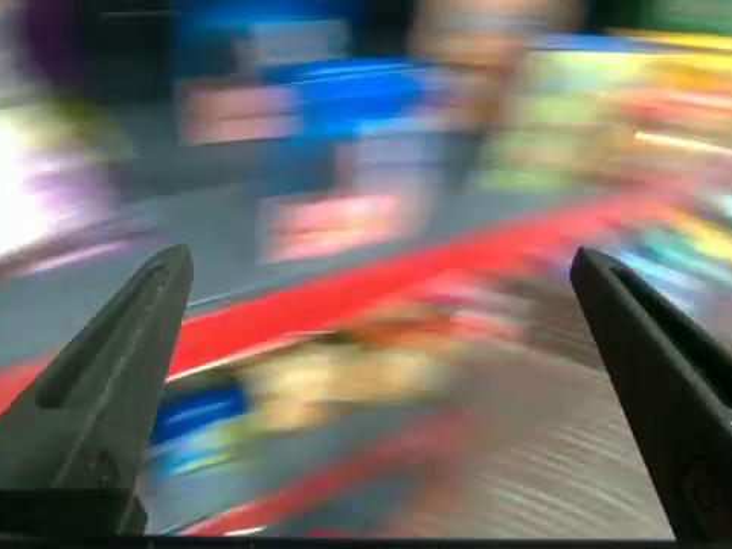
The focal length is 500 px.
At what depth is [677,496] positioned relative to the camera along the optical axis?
8.5 cm

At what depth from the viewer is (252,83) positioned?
1.552 ft

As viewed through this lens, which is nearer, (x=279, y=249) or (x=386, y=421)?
(x=279, y=249)

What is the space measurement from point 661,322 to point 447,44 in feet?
1.552

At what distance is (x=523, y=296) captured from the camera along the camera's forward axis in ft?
1.703

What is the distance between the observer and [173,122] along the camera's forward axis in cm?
50.6

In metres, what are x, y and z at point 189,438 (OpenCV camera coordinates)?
(-0.214, 0.198, 0.594)

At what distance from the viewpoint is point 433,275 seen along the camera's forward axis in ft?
1.441

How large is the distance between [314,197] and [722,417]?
308 mm

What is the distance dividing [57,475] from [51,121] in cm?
31.8

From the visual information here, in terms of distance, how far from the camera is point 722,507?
0.242 feet

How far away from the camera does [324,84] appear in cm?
30.8

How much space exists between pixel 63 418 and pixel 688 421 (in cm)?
9.7

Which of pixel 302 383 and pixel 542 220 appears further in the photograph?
pixel 302 383

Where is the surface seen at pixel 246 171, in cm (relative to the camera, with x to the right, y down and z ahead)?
(-11.7, -10.0, 47.7)

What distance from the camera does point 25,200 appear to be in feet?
0.991

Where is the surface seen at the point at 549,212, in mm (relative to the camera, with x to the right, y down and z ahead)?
(182, -62, 500)

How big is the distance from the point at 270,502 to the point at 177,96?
533mm

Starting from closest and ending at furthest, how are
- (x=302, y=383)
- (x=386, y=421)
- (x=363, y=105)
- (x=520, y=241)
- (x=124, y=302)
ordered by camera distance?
(x=124, y=302) < (x=363, y=105) < (x=520, y=241) < (x=302, y=383) < (x=386, y=421)

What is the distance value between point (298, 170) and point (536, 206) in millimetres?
262

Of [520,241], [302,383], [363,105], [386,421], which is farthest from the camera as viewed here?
[386,421]

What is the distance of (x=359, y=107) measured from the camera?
31.9 cm
